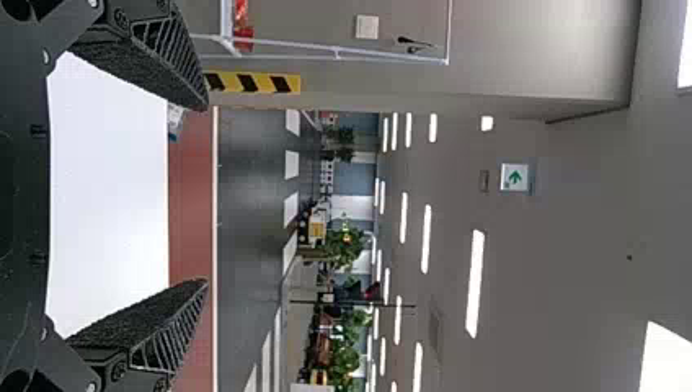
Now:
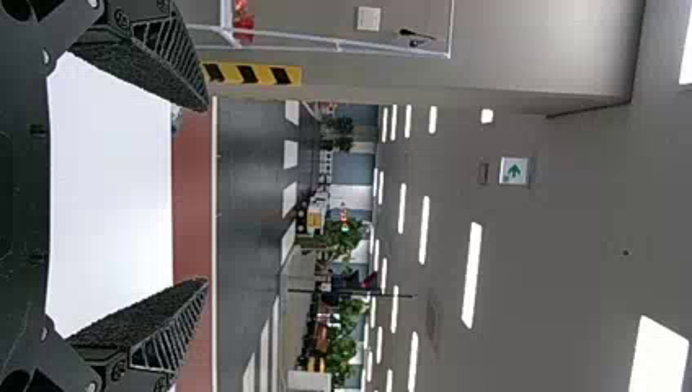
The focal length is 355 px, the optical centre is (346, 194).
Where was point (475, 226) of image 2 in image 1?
[478, 234]
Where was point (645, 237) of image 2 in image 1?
[649, 241]
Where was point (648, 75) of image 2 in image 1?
[646, 79]
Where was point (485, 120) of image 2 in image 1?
[485, 127]
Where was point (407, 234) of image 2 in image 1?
[409, 243]
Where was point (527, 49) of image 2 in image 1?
[525, 55]
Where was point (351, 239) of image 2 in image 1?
[353, 249]
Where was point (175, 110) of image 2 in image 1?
[175, 118]
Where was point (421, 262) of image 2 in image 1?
[424, 270]
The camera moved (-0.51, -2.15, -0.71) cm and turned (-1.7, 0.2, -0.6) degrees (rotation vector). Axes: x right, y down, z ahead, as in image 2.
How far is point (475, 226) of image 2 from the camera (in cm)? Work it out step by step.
Same point in image 1: (478, 234)
Lens distortion: small
Without the rotation = (478, 234) rotated by (1.7, -0.2, 0.6) degrees = (476, 225)
Parallax in x = 476 - 475 = 1 px, too small to triangulate
Depth by eye ≈ 417.1 cm
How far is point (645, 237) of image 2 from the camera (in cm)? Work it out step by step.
Same point in image 1: (649, 241)
Lens distortion: small
Without the rotation = (649, 241) rotated by (1.7, -0.2, 0.6) degrees = (645, 233)
Parallax in y = 233 - 237 = -4 px, too small to triangulate
Depth by eye ≈ 187.3 cm
